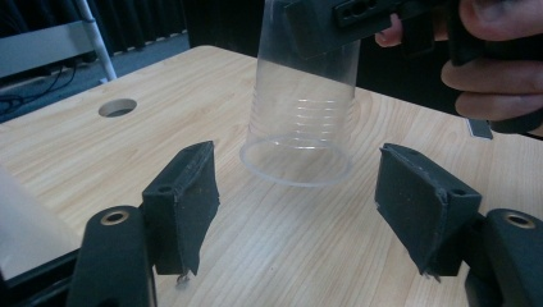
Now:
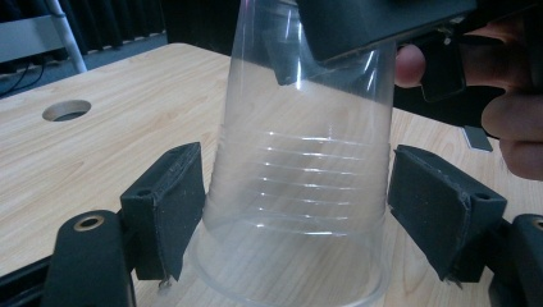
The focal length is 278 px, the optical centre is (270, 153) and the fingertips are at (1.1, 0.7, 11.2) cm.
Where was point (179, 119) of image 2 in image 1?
[212, 114]
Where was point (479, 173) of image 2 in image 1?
[478, 159]
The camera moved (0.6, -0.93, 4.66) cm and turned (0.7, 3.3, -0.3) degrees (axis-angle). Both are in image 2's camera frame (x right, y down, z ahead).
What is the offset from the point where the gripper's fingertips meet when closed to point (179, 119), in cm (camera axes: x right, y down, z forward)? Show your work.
In image 1: (212, 114)
Lens distortion: small
With the camera's turn undone = (212, 114) rotated by (-0.7, -3.3, 0.3) degrees = (195, 117)
Disparity in x = 195 - 179 = 16 px
Pixels from centre = 195 - 270 = -75 px
Depth = (focal length * move right - pixels from centre * move ahead) / disparity = (278 * 0.6 - (-75) * 4.66) / 16 = (166.8 - (-349.5)) / 16 = 516.3 / 16 = 32.3 cm
Right of the camera = (x - centre x) * depth / focal length = (179 - 270) * 32.3 / 278 = -10.6 cm
Down from the camera = (y - centre y) * depth / focal length = (119 - 153) * 32.3 / 278 = -4.0 cm
From the fingertips = (right, down, depth) - fingertips = (-10.6, -4.0, 32.3) - (1.1, 0.7, 11.2) = (-11.7, -4.7, 21.1) cm
Would closing now pinch that exact spot? no
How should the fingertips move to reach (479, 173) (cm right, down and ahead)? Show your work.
In image 1: (478, 159)
Lens distortion: small
With the camera's turn undone = (478, 159) rotated by (-0.7, -3.3, 0.3) degrees = (454, 163)
Disparity in x = 454 - 479 = -25 px
Pixels from centre = 454 - 270 = 184 px
Depth = (focal length * move right - pixels from centre * move ahead) / disparity = (278 * 0.6 - 184 * 4.66) / (-25) = (166.8 - 857.44) / (-25) = -690.64 / (-25) = 27.6 cm
Right of the camera: about 21.0 cm
Down from the camera: about 2.0 cm
From the fingertips = (right, down, depth) - fingertips = (21.0, 2.0, 27.6) - (1.1, 0.7, 11.2) = (19.9, 1.3, 16.4) cm
Would closing now pinch that exact spot? no
